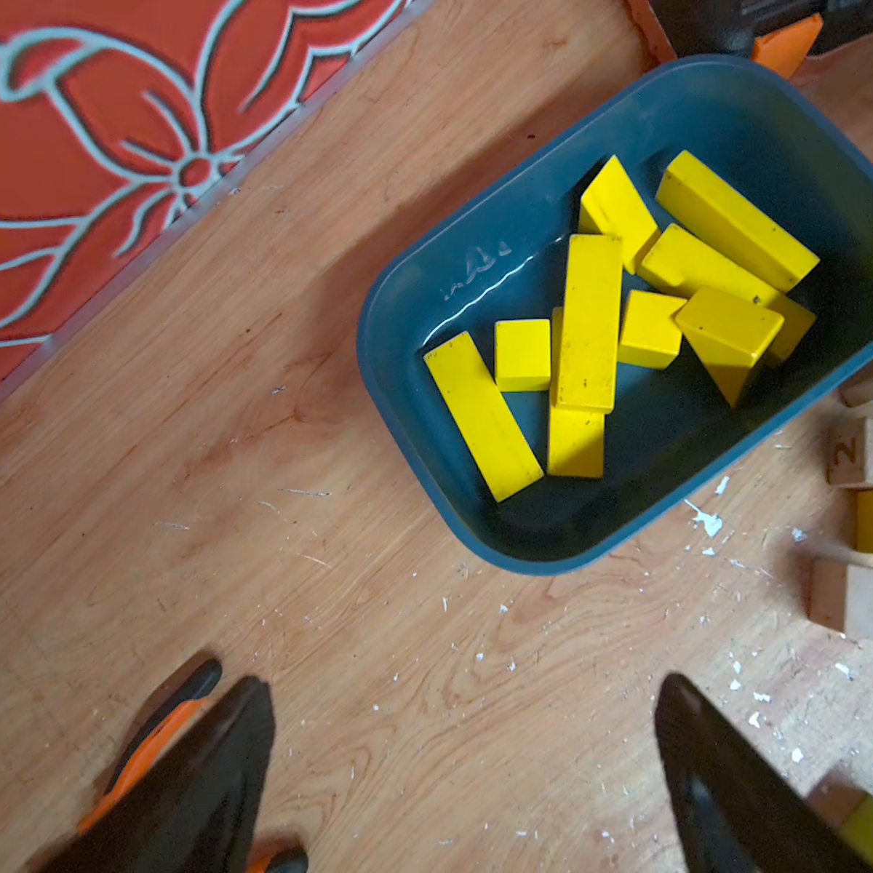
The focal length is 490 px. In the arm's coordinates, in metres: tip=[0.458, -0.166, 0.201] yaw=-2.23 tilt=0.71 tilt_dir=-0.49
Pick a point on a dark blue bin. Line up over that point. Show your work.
Dark blue bin: at (586, 544)
Going straight down, the gripper lands at: (506, 600)
Gap right in the image ≈ 0.039 m
Gap up in the image ≈ 0.028 m
Image right, in the arm's axes = (cos(yaw), sin(yaw)) = (cos(-2.23), sin(-2.23)) = (-0.612, -0.790)
Image up, in the arm's axes = (-sin(yaw), cos(yaw)) = (0.790, -0.612)
Move = gap right * image right + gap up * image up = 0.039 * (-0.612, -0.790) + 0.028 * (0.790, -0.612) = (-0.002, -0.048) m
New position = tip + move = (0.458, -0.166) + (-0.002, -0.048) = (0.456, -0.214) m
Length of the move = sqrt((-0.002)^2 + (-0.048)^2) = 0.048 m
Lined up before moving (within 0.02 m)? 0.048 >= 0.02, so no
